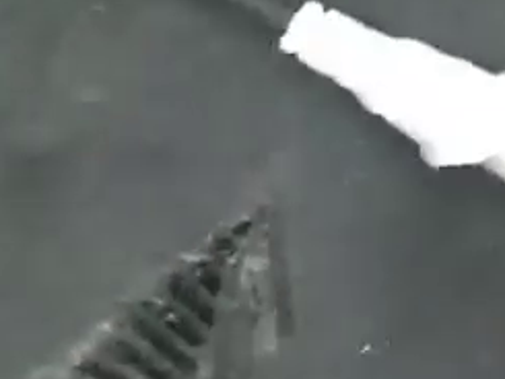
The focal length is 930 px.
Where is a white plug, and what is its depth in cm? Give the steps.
Position in the image: (462, 110)
Edges: (412, 139), (443, 54)
Apparent size = √((443 − 412)² + (139 − 54)²) = 90 px
Physical size ≈ 1.6 cm
Distance = focal length × physical size / apparent size = 930 × 1.6 / 90 = 16.5 cm
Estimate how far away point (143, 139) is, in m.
0.160
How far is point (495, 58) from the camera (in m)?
0.175
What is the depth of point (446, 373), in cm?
18.8
